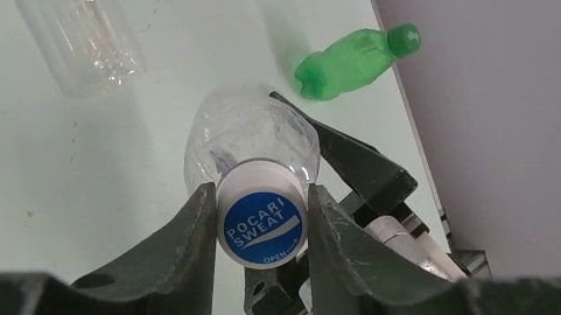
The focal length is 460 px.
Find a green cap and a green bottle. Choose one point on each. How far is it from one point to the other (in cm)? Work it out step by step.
Green cap: at (404, 39), depth: about 45.2 cm
Green bottle: at (355, 60), depth: about 49.5 cm
Difference in the image plane: about 4.3 cm
Depth difference = 49.5 - 45.2 = 4.3 cm
Distance = sqrt(difference in the image plane^2 + depth difference^2) = sqrt(4.3^2 + 4.3^2) = 6.1 cm
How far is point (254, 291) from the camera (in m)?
0.208
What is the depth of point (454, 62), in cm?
68.9
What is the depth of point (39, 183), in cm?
38.1
